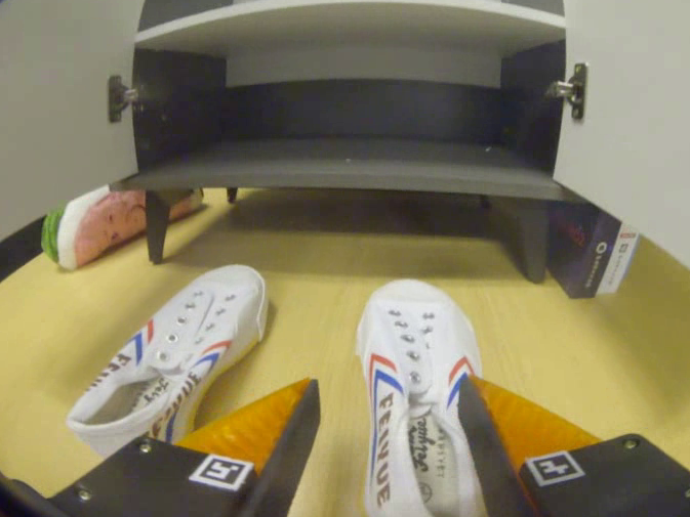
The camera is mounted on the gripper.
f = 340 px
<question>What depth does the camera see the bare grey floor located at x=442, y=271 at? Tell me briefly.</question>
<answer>I can't see the bare grey floor here.</answer>
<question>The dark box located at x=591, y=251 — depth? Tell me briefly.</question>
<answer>Its depth is about 293 millimeters.</answer>
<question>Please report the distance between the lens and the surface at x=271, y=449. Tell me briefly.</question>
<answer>94 millimeters.</answer>
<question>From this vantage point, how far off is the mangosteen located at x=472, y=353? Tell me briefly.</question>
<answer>I can't find the mangosteen in this picture.</answer>
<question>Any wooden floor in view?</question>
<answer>yes</answer>
